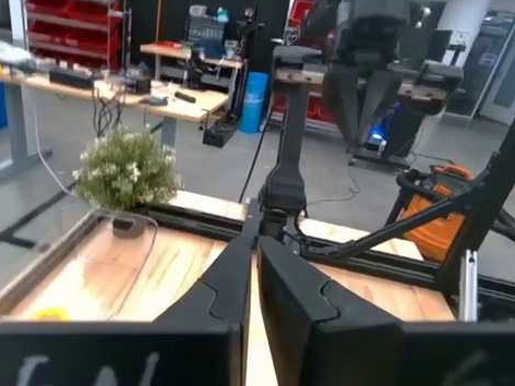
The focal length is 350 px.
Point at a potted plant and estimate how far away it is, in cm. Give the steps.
Location: (128, 179)
Edges: (97, 208), (158, 141)
Apparent size = sqrt((158 - 97)^2 + (208 - 141)^2) = 91 px
Physical size: about 16.6 cm
Depth = focal length * physical size / apparent size = 350 * 16.6 / 91 = 63.8 cm
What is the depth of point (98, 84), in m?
2.09
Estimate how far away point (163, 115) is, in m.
1.92
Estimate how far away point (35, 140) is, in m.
2.81
